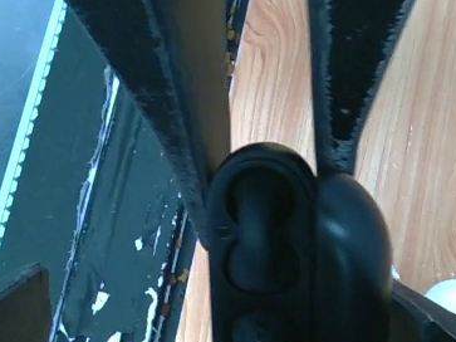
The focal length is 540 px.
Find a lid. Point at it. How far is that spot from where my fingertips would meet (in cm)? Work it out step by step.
Where the fingertips would meet: at (203, 282), depth ≈ 14.9 cm
Lid: at (352, 308), depth ≈ 9.6 cm
Forward = object depth - fingertip depth = 9.6 - 14.9 = -5.3 cm
Right of the fingertips ≈ 2.8 cm
Down from the fingertips ≈ -0.2 cm
Total distance = √(forward² + right² + down²) = √((-5.3)² + 2.8² + (-0.2)²) = 6.0 cm
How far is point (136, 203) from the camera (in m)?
0.353
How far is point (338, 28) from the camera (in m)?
0.085
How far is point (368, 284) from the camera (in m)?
0.095
